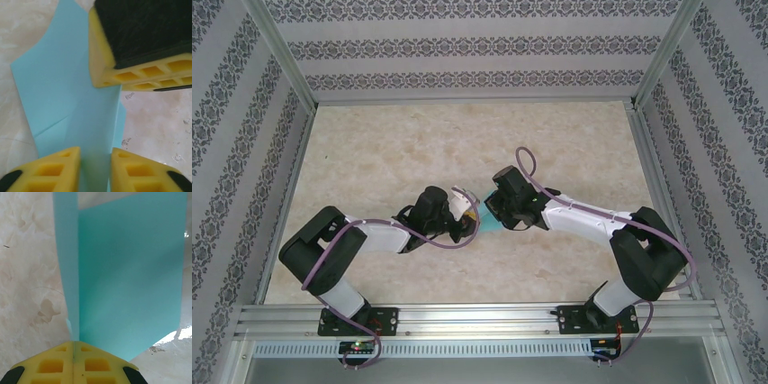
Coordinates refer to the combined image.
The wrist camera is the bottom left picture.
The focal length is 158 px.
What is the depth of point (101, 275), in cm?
13.8
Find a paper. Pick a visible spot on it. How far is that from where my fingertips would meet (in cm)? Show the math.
Where the fingertips would meet: at (74, 349), depth ~ 9.3 cm
Paper: at (130, 279), depth ~ 12.5 cm
Ahead = object depth - fingertip depth = 12.5 - 9.3 = 3.2 cm
Right of the fingertips ~ 4.4 cm
Down from the fingertips ~ -4.3 cm
Total distance = sqrt(ahead**2 + right**2 + down**2) = sqrt(3.2**2 + 4.4**2 + (-4.3)**2) = 6.9 cm
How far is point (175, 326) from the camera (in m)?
0.12
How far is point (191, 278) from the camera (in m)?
0.10
